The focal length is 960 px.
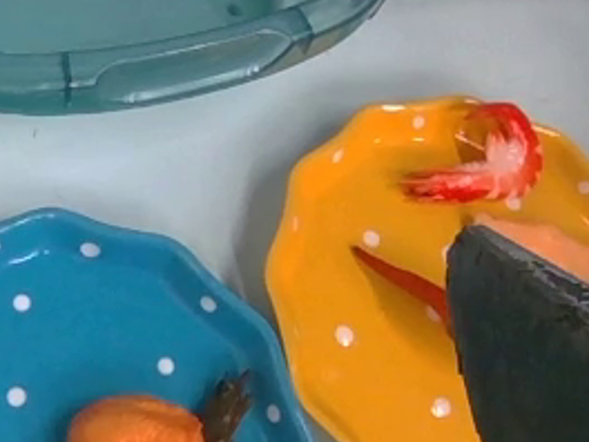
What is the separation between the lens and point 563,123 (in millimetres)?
516

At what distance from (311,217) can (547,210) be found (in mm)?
121

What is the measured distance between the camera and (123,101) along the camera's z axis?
0.360 m

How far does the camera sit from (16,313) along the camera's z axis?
382mm

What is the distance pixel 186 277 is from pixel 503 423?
280mm

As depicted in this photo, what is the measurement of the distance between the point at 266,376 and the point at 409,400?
0.067 m

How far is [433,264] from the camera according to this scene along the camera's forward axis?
45.1 centimetres

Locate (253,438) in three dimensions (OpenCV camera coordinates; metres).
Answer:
(-0.018, 0.086, 0.392)

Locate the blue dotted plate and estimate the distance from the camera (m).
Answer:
(5, 306), 0.381 m

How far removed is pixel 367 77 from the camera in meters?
0.488

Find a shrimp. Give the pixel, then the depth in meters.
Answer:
(514, 155), 0.466 meters

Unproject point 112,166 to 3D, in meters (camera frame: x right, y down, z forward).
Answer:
(-0.083, -0.025, 0.427)

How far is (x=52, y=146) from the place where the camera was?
421 mm

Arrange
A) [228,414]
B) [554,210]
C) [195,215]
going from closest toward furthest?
[228,414]
[195,215]
[554,210]

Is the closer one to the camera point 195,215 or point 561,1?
point 195,215

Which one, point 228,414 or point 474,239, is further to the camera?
point 228,414

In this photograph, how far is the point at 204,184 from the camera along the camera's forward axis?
43.9cm

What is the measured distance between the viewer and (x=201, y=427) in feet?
1.252

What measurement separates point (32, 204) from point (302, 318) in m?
0.126
